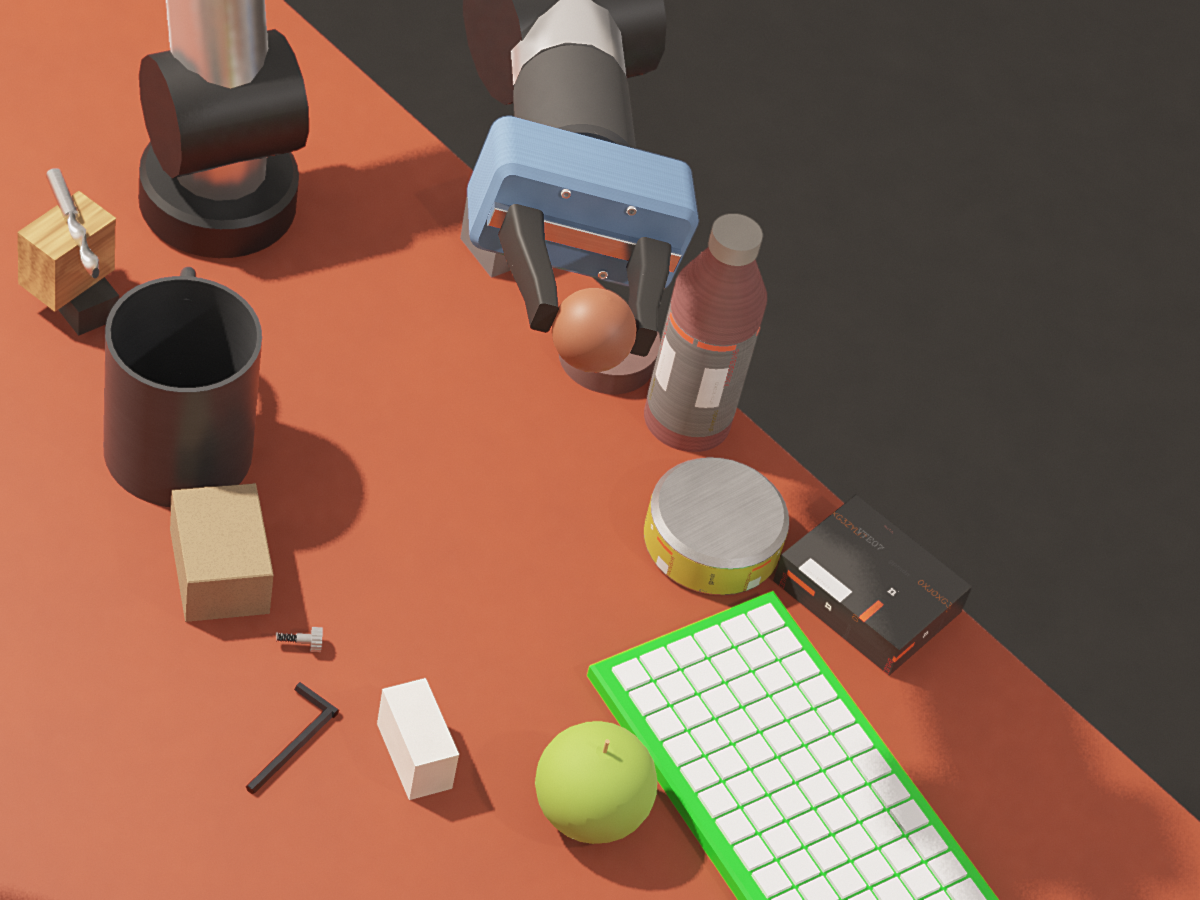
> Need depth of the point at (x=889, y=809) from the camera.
1.58 meters.
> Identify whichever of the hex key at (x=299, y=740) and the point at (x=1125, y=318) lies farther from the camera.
The point at (x=1125, y=318).
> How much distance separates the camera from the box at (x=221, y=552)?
1.59 meters.
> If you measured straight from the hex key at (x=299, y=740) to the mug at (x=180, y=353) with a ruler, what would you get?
0.27 meters.
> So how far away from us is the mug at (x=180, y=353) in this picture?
1.68 meters.
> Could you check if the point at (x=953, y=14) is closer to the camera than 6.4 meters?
Yes.
